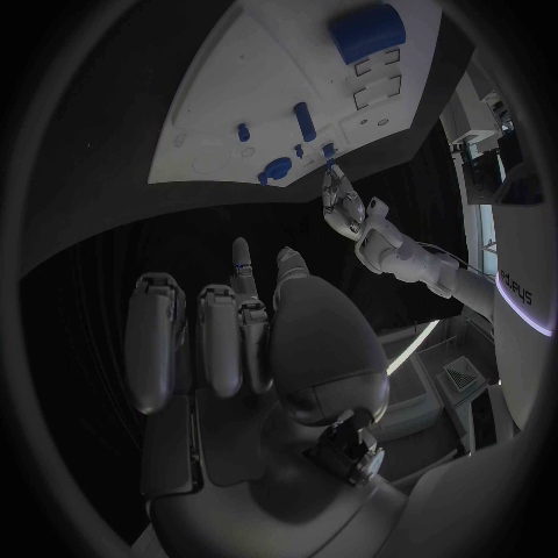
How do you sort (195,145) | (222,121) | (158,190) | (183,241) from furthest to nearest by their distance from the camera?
1. (183,241)
2. (158,190)
3. (195,145)
4. (222,121)

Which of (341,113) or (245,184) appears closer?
(341,113)

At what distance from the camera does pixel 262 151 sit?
23.7cm

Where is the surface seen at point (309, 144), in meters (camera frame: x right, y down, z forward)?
(0.065, -0.204, 0.250)

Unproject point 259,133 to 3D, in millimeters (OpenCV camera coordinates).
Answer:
(-21, -156, 173)

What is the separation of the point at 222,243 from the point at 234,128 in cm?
68.6

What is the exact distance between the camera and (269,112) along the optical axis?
0.139 meters

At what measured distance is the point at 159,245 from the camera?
645mm

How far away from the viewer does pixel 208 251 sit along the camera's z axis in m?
0.762

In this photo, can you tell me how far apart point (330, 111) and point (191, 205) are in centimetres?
33.1

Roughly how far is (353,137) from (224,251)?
710mm

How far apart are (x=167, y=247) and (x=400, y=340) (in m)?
2.815

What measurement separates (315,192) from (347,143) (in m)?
0.401

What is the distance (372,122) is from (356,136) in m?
0.052

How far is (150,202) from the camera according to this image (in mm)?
228

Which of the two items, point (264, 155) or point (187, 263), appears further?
point (187, 263)

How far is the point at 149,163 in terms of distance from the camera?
5.79 inches

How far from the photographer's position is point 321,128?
0.214m

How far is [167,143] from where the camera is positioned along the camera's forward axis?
13.3 cm

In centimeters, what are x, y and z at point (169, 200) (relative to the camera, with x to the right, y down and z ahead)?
(-21.8, -12.8, 25.8)

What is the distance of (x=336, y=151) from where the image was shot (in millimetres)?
296

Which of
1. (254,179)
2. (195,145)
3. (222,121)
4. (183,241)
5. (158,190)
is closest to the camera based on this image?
(222,121)

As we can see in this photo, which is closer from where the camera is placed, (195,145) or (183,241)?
(195,145)
